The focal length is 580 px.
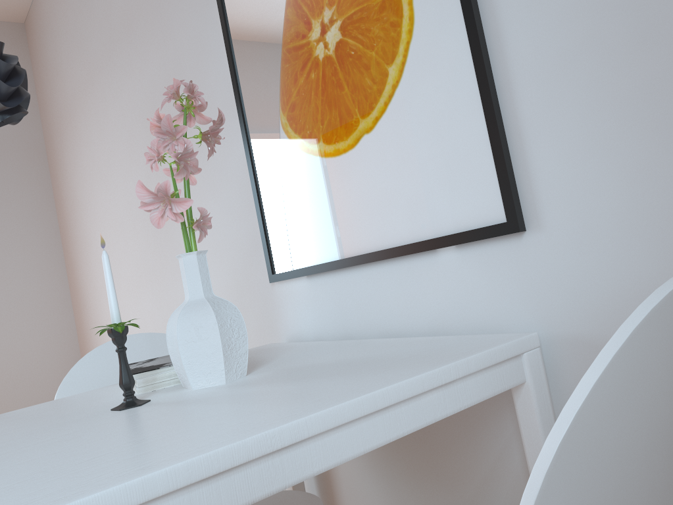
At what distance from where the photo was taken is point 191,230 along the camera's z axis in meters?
1.07

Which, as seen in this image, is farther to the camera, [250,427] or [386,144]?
[386,144]

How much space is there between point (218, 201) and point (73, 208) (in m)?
1.68

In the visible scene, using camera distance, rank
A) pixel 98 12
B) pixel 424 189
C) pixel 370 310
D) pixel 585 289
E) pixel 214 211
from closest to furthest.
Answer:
pixel 585 289
pixel 424 189
pixel 370 310
pixel 214 211
pixel 98 12

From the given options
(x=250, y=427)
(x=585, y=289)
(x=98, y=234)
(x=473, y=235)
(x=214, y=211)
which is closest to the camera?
(x=250, y=427)

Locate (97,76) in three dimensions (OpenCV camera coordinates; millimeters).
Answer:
(-1050, -772, 2525)

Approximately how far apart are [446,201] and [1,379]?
297 centimetres

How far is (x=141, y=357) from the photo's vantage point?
1.48 m

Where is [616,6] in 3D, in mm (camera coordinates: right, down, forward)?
(385, -338, 809)

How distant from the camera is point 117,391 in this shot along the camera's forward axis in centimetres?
119

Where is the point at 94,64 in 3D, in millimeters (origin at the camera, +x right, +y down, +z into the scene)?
(-1071, -832, 2539)

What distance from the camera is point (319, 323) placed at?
57.3 inches

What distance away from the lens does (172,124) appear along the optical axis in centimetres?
104

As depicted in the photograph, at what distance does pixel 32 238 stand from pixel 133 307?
120 centimetres

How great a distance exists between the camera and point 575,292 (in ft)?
2.99

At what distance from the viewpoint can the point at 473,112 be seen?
3.29 feet

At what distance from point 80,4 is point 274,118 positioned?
1682 millimetres

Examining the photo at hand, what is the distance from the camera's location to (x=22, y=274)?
324 centimetres

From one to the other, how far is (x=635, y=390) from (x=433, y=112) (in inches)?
28.8

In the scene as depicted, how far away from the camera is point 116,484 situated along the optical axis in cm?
53

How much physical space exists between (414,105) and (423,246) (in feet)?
0.88

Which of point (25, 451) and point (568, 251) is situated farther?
point (568, 251)

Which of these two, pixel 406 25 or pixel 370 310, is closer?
pixel 406 25
